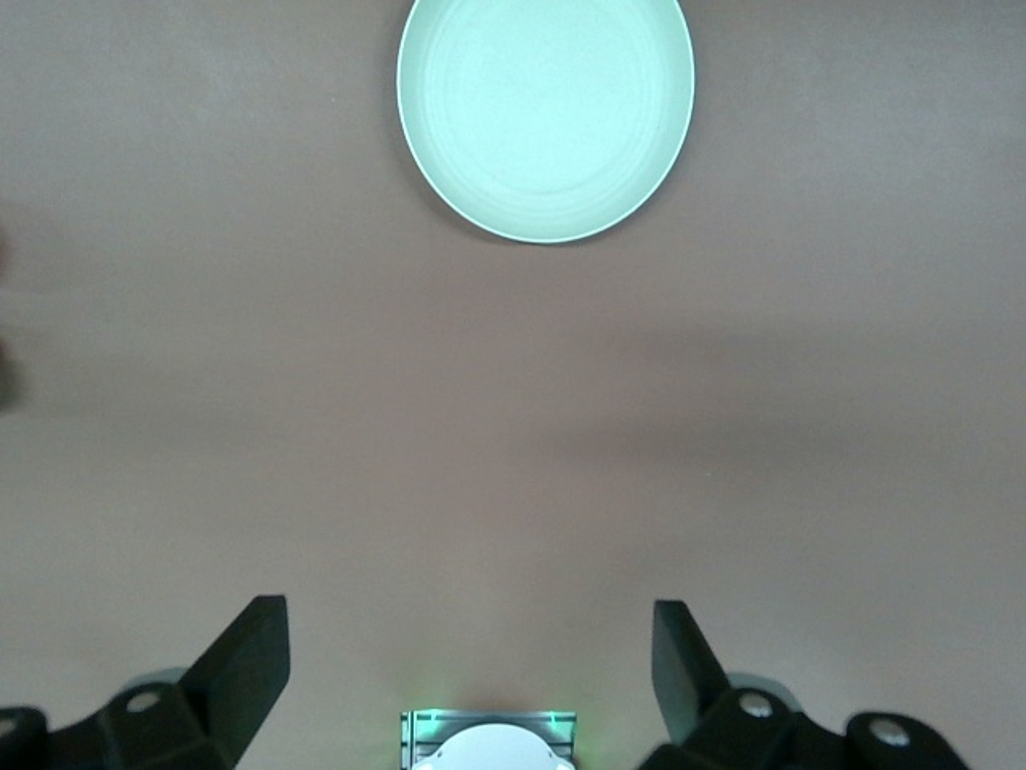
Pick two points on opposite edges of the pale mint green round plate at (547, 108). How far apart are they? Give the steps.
Actual size ≈ 22.1 cm
Edges: (403, 121), (688, 121)
Apparent size = 688 − 403 = 285 px
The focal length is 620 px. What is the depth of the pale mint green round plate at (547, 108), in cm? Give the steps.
Distance from the camera = focal length × actual size / apparent size = 620 × 22.1 / 285 = 48.1 cm
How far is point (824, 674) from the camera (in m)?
0.689
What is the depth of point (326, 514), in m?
0.599
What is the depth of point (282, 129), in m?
0.489
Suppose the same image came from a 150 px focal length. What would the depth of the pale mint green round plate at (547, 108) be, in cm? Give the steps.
Distance from the camera = focal length × actual size / apparent size = 150 × 22.1 / 285 = 11.6 cm
